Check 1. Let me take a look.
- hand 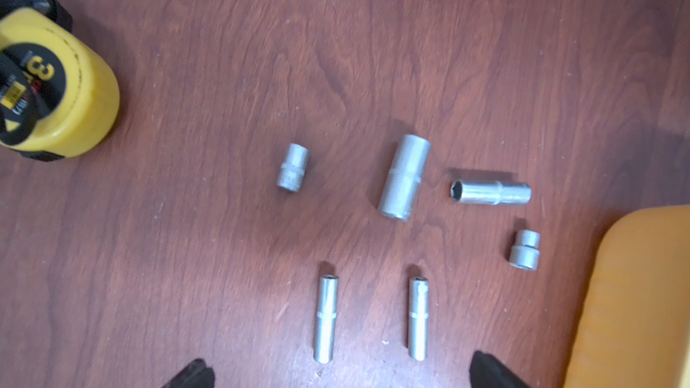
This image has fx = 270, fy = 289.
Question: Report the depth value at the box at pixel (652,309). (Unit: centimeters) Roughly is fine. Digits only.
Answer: 15

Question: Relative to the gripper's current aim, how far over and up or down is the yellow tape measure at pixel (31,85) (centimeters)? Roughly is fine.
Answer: left 14 / up 8

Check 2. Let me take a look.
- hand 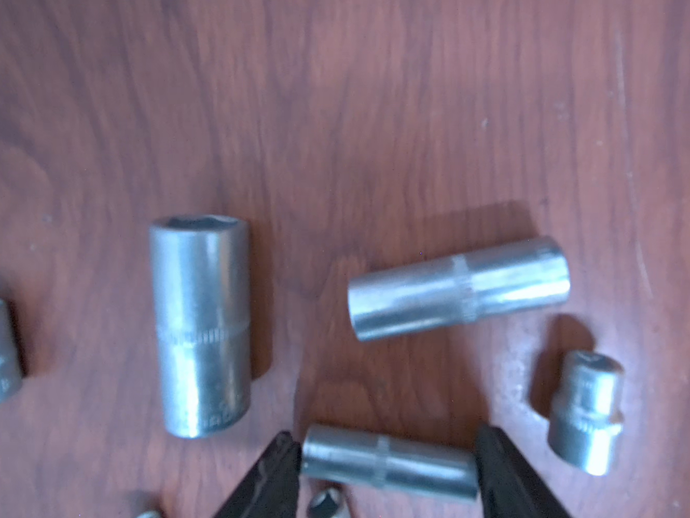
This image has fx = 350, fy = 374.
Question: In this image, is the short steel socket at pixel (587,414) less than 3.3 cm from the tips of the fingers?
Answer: no

